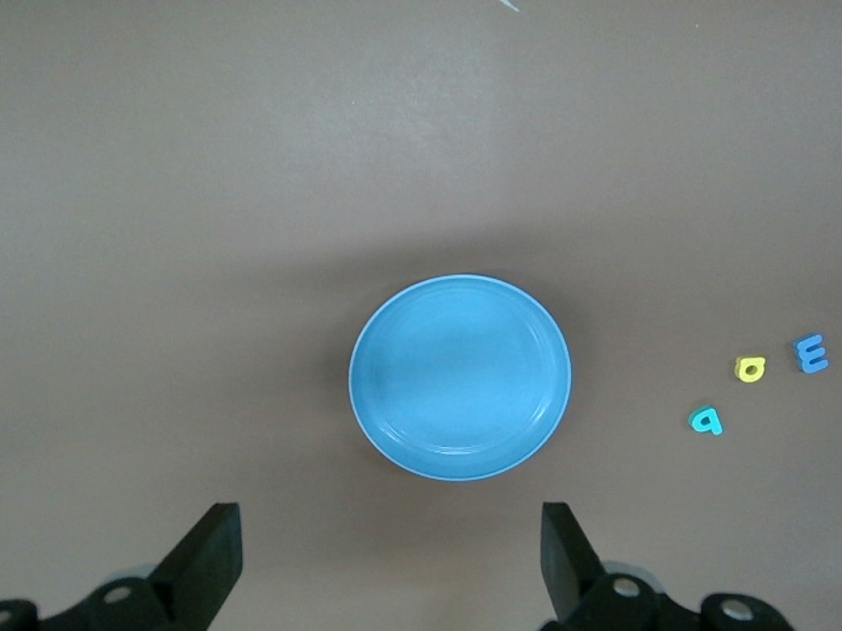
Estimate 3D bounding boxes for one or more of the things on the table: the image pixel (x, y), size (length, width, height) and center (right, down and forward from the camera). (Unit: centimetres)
- blue plate: [455, 377], [19.3, 18.7, 2.1], [3.4, 5.8, 46.6] cm

